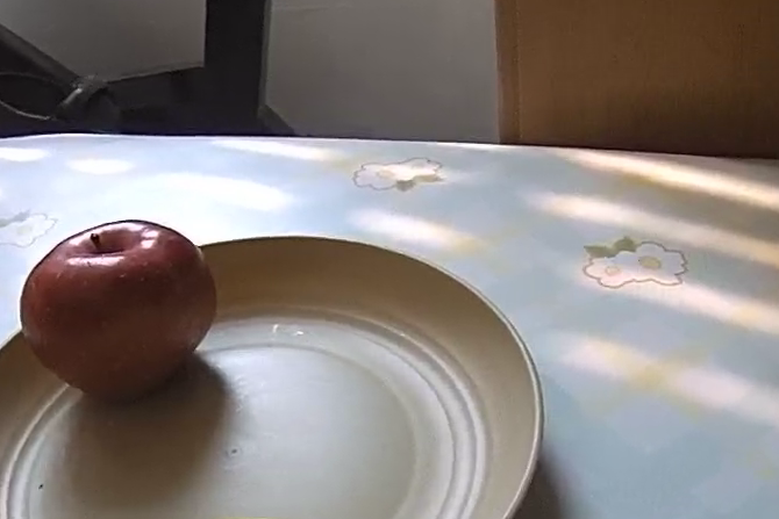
To be horizontally centred in the photo, the red apple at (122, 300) would need to move right.
If the plate at (355, 394) were picked up and set down at the red apple, it would have traveled across the image to the left.
Vertical direction in the photo, the plate at (355, 394) to the red apple: up.
